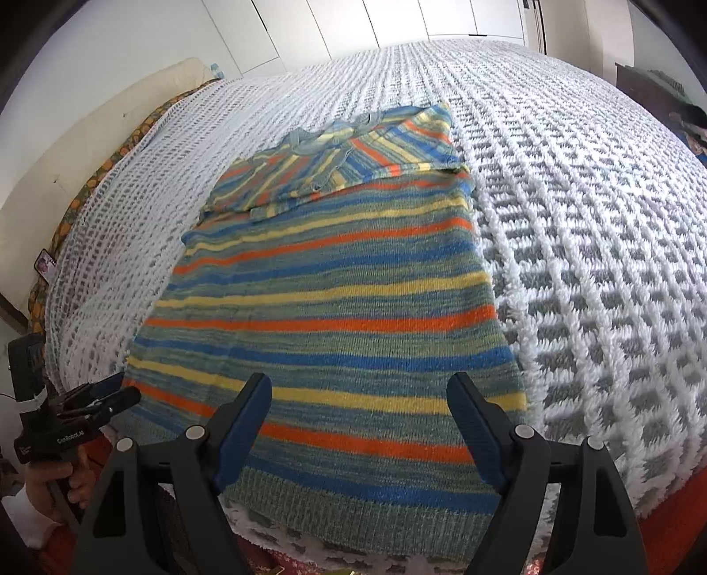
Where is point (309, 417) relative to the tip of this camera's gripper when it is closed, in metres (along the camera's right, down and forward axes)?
(-0.030, 0.034, 0.030)

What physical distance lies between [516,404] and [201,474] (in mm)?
146

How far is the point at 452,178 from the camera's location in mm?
253

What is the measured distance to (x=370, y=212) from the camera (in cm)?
25.2

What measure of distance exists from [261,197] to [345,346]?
26.3 cm

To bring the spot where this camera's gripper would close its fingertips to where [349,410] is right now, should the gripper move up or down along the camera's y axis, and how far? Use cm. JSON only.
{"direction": "down", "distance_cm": 2.7}

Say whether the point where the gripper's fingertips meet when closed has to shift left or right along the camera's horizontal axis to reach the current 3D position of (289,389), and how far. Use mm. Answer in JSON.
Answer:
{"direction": "left", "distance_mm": 47}

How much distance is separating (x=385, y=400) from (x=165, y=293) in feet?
1.04

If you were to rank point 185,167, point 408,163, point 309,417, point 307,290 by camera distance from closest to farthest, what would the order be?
point 309,417
point 307,290
point 408,163
point 185,167

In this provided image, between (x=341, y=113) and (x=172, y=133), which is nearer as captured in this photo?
(x=341, y=113)

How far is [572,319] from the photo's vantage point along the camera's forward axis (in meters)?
0.14

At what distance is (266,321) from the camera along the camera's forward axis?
0.22m

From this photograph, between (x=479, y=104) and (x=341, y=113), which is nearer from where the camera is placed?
(x=479, y=104)

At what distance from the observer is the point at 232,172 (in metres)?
0.43

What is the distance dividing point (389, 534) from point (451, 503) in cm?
3.6

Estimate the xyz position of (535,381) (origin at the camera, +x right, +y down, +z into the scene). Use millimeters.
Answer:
(105, 45, 131)

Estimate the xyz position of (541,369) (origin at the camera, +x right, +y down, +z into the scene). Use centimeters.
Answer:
(11.1, 3.9, 13.4)

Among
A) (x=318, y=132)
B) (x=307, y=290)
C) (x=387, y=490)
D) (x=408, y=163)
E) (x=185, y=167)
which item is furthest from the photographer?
(x=185, y=167)

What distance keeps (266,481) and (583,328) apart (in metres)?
0.23

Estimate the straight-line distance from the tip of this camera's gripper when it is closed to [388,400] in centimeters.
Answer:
3.5

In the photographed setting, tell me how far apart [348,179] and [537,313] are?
24.7 cm

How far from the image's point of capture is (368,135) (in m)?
0.35

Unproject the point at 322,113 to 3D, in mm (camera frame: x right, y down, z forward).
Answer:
(-78, -429, 504)

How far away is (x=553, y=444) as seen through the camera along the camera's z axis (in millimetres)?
62

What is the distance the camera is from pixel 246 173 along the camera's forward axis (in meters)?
0.41

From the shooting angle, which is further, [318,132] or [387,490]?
[318,132]

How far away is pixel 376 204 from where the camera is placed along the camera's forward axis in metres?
0.26
